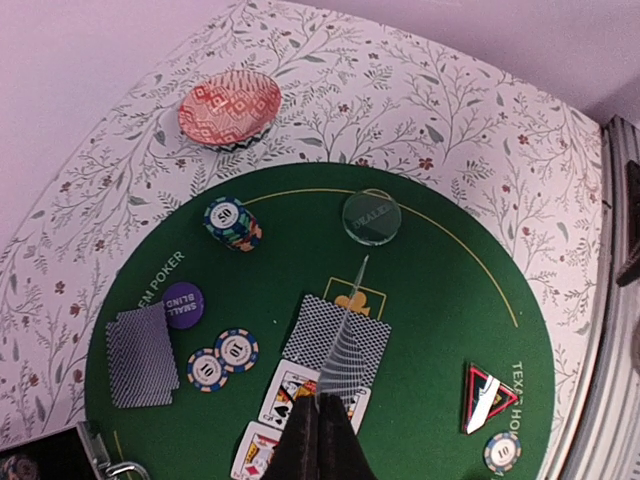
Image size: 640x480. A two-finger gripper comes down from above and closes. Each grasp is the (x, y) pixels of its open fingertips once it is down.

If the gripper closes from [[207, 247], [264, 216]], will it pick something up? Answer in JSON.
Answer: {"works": true}

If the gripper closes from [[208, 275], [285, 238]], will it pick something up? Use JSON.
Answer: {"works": false, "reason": "slips"}

